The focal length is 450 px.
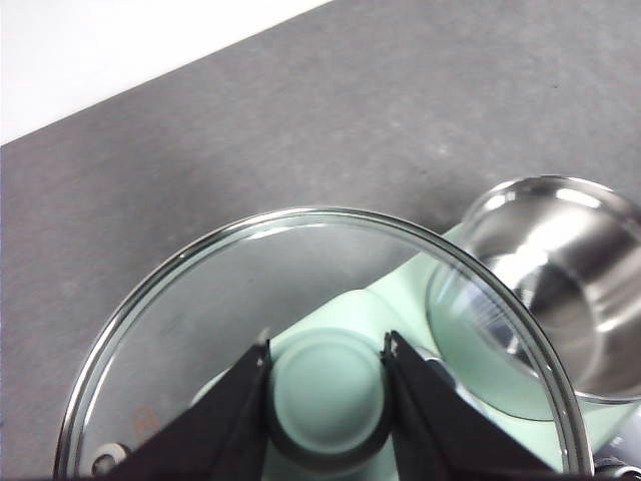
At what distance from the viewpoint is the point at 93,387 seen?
0.14m

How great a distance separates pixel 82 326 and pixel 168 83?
301mm

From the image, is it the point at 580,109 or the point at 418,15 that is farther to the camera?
the point at 418,15

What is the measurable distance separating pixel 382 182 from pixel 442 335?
0.21 meters

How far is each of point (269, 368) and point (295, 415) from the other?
16 mm

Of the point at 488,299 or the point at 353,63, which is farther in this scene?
the point at 353,63

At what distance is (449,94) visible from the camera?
1.827ft

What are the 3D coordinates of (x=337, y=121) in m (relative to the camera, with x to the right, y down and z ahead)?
(0.010, -0.139, 0.530)

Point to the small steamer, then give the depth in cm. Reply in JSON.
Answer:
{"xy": [561, 272], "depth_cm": 37.8}

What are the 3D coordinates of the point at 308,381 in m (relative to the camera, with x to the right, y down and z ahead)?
(-0.004, 0.032, 0.103)

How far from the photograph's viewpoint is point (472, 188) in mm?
493

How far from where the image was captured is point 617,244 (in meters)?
0.34

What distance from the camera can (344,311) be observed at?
0.35m

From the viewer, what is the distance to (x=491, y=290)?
0.16 meters

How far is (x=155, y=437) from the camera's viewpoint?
0.08 metres

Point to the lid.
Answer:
(201, 302)

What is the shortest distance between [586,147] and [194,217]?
44.5cm

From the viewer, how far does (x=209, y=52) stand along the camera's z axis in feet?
1.87

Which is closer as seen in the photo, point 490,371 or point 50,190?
point 490,371
